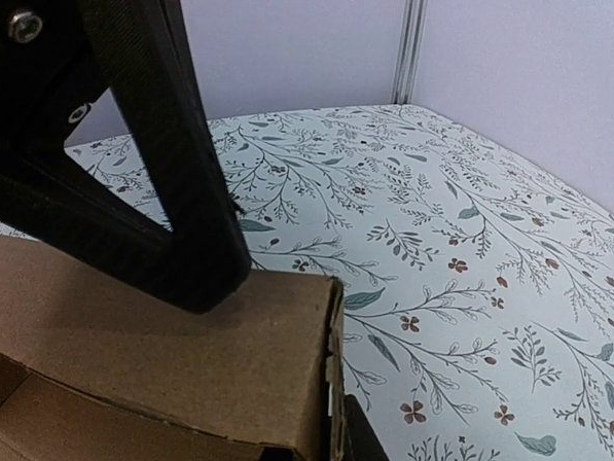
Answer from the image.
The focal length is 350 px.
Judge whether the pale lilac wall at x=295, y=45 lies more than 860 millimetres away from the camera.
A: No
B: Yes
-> A
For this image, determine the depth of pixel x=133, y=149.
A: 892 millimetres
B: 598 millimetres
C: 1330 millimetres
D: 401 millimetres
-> D
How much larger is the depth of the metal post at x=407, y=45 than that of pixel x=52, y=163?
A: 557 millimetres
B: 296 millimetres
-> A
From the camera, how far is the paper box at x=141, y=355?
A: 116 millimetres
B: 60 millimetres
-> B
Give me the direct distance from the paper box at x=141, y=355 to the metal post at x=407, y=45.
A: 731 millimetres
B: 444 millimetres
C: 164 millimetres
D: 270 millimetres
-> A
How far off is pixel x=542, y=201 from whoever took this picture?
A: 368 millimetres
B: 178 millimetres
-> A
